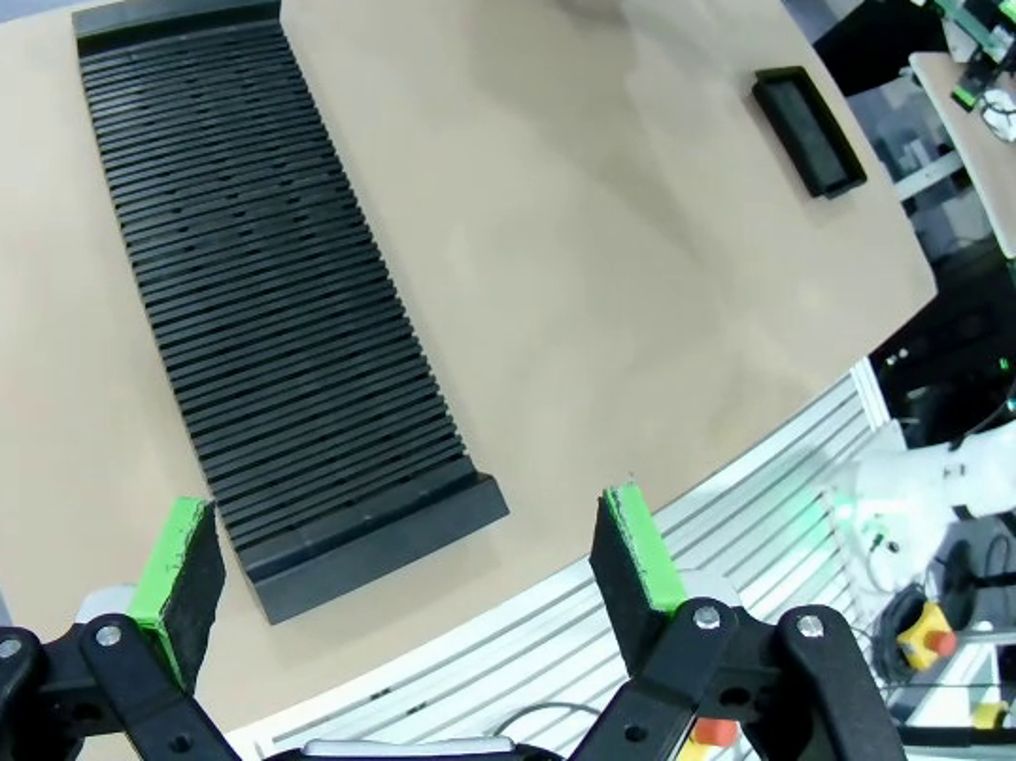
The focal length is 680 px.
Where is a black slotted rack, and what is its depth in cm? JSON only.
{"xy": [270, 252], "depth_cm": 48.5}
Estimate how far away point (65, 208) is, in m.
0.461
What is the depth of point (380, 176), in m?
0.563
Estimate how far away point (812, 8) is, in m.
2.601
